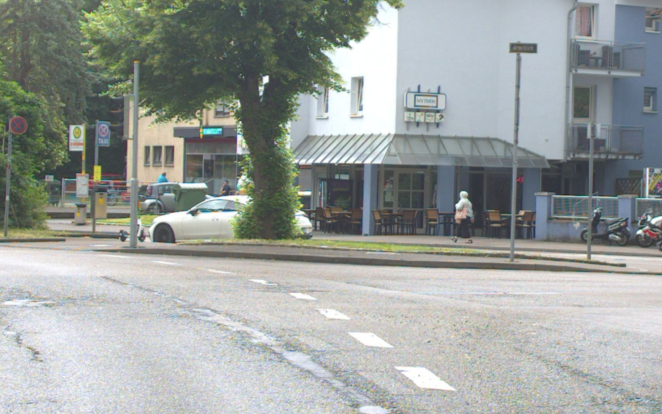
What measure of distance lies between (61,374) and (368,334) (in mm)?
4482

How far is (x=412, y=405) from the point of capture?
1144cm

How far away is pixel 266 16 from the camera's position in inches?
1465

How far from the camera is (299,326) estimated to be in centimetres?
1751

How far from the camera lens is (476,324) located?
18379 mm

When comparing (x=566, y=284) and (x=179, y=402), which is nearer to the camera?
(x=179, y=402)

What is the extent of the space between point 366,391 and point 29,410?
245 cm

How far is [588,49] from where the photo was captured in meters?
58.1

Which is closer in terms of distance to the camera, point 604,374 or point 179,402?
point 179,402

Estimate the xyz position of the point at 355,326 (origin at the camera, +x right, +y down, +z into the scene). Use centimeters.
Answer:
(25, 123, 1767)

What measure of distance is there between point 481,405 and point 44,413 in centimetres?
291

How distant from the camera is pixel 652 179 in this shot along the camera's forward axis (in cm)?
5946

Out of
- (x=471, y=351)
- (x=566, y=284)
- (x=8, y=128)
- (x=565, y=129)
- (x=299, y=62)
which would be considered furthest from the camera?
(x=565, y=129)

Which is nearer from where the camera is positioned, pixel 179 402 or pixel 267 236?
pixel 179 402

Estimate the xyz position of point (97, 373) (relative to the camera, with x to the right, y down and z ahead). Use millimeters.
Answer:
(-1768, 1255, 13014)

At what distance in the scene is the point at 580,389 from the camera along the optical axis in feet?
41.8

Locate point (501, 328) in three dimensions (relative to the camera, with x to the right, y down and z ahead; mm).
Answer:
(1799, 1275, 18023)

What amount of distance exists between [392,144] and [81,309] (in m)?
37.6

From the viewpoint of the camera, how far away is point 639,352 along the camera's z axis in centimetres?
1591

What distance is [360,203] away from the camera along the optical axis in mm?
63378

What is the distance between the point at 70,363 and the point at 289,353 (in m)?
1.98

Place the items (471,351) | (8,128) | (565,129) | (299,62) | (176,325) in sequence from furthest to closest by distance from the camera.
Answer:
(565,129)
(8,128)
(299,62)
(176,325)
(471,351)

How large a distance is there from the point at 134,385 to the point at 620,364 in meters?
4.71
